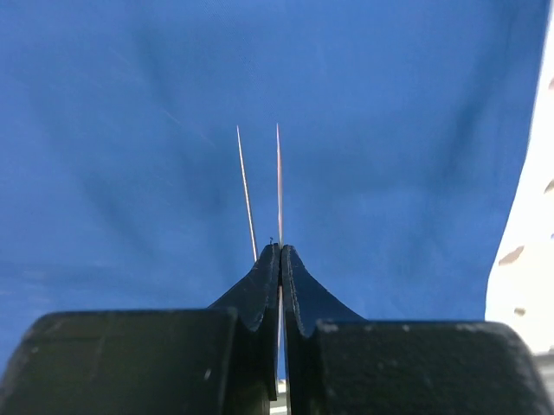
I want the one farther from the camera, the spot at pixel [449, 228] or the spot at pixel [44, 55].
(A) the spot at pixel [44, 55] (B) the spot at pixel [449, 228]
(B) the spot at pixel [449, 228]
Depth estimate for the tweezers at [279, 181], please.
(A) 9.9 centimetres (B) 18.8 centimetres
(B) 18.8 centimetres
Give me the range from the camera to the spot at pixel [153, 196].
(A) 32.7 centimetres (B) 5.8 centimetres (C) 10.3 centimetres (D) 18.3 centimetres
(D) 18.3 centimetres
